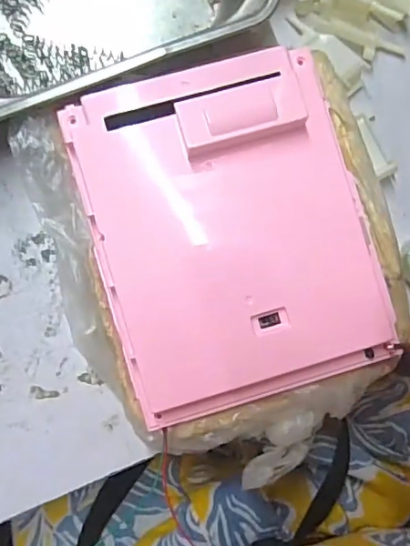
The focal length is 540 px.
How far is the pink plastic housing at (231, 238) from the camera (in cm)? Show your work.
Endpoints: (180, 70), (280, 392)
True span ≈ 15.8 cm
Span in the image = √((280 - 180)² + (392 - 70)²) = 337 px
Depth = focal length × true span / span in the image = 540 × 15.8 / 337 = 25.3 cm
